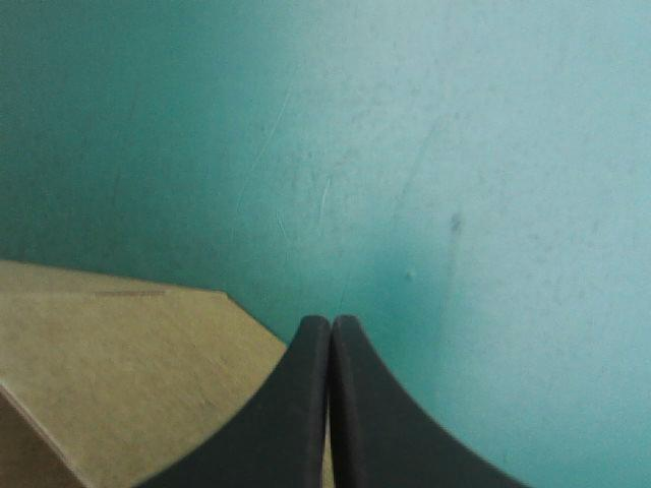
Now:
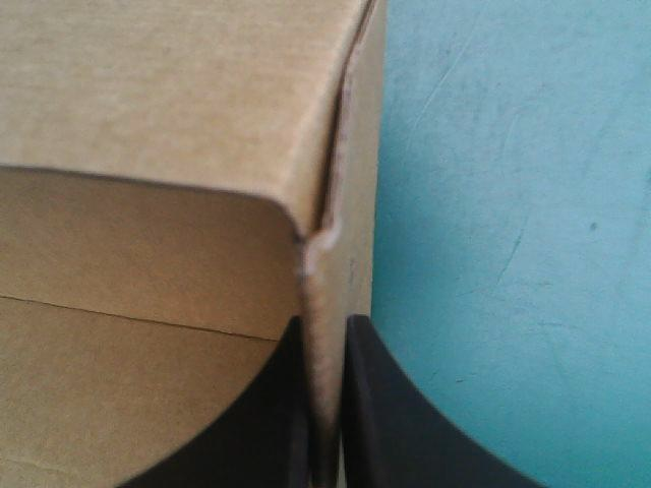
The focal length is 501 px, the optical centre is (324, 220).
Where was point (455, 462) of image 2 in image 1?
on the gripper
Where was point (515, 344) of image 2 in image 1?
hidden
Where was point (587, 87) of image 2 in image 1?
[387, 149]
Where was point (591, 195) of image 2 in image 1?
[403, 247]
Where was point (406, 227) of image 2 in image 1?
[241, 294]
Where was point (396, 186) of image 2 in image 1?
[228, 255]
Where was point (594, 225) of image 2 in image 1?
[408, 275]
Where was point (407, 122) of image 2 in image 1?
[232, 194]
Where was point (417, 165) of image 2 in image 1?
[245, 233]
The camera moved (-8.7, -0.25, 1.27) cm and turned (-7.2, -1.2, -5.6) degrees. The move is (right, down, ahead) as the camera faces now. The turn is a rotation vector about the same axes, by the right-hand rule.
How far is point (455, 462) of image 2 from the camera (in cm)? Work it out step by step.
Same point in image 1: it moves with the camera, so can't triangulate
Depth by eye ≈ 6.5 cm
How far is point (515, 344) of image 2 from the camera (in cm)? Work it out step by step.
Same point in image 1: hidden, so can't triangulate
Depth by eye ≈ 26.4 cm
